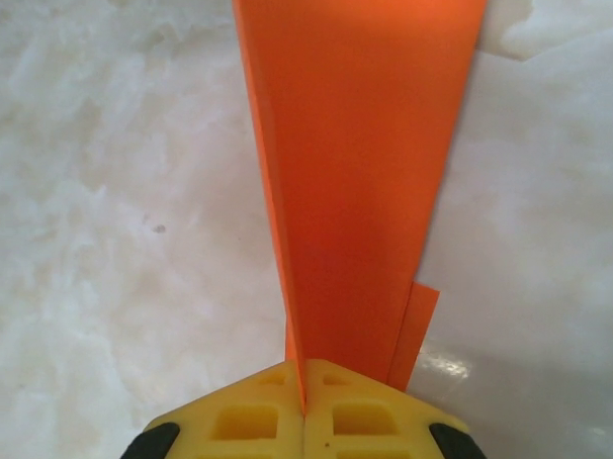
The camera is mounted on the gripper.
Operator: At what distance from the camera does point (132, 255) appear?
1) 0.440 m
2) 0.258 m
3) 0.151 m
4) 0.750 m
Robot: 3)
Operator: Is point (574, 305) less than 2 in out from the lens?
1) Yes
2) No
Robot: 2)
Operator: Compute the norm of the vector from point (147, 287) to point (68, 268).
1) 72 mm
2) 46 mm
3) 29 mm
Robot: 2)
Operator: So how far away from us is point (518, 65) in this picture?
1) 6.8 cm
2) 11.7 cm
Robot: 2)
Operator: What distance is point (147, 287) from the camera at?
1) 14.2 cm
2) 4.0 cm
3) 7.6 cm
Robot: 1)
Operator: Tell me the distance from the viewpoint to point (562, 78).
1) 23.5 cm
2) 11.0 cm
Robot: 2)
